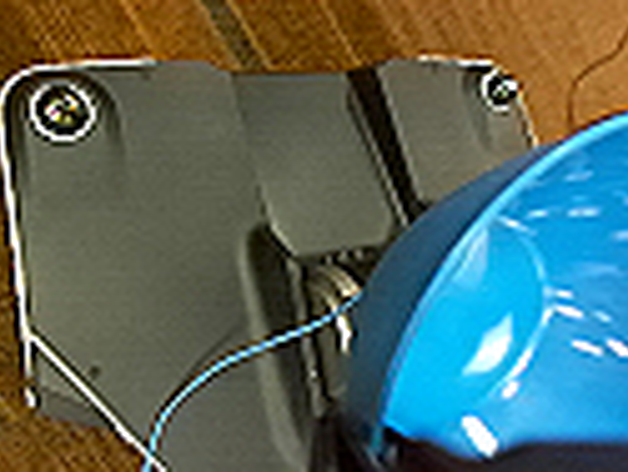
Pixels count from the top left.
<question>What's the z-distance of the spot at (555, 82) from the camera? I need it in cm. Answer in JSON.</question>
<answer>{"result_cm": 112.7}</answer>
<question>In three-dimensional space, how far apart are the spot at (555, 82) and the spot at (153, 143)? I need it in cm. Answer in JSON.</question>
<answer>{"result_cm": 103.8}</answer>
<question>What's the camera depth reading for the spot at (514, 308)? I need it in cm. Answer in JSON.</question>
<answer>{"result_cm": 18.5}</answer>
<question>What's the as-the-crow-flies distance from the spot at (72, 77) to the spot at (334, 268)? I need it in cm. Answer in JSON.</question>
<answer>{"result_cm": 30.9}</answer>
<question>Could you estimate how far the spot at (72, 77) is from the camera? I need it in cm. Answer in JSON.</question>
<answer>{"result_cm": 40.4}</answer>
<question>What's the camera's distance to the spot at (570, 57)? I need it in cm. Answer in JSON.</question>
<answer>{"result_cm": 112.8}</answer>
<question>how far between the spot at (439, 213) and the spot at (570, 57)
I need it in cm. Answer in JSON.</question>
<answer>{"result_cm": 121.5}</answer>
